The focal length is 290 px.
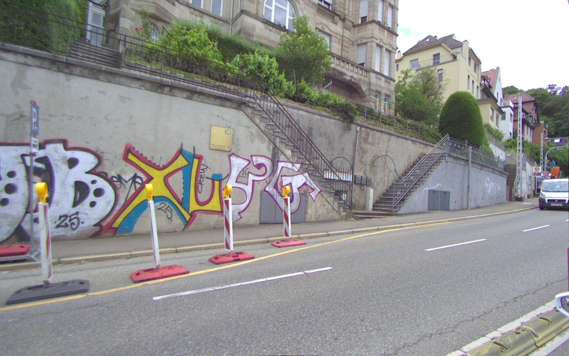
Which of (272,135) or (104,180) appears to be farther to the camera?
(272,135)

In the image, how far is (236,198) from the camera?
9.65 meters

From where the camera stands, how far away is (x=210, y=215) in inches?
362

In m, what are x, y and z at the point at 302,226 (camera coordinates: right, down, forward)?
(0.54, 1.52, 9.91)

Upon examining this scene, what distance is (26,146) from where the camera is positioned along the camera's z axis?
5.67 meters

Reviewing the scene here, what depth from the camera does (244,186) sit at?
9.78m

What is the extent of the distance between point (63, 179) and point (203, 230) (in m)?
3.67

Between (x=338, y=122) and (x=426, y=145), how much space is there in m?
8.21

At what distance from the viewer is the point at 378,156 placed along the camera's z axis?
52.0ft

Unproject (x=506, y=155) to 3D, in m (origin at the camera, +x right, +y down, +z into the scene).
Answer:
(25.72, -2.72, 34.07)

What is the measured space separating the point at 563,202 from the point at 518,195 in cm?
769

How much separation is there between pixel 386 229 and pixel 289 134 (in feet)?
15.6

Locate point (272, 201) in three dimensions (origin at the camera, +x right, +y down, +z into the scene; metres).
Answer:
(-0.51, 0.71, 10.31)

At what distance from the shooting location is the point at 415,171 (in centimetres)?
1619

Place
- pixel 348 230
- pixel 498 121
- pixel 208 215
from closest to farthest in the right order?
pixel 208 215 < pixel 348 230 < pixel 498 121

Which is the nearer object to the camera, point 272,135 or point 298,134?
point 272,135

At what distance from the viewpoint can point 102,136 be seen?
7.65m

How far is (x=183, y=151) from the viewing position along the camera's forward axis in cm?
871

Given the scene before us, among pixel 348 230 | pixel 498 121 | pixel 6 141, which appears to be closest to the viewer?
pixel 6 141

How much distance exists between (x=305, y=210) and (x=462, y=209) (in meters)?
10.8

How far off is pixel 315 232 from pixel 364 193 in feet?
22.7

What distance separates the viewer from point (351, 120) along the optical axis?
14237 millimetres

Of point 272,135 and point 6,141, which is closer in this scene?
point 6,141
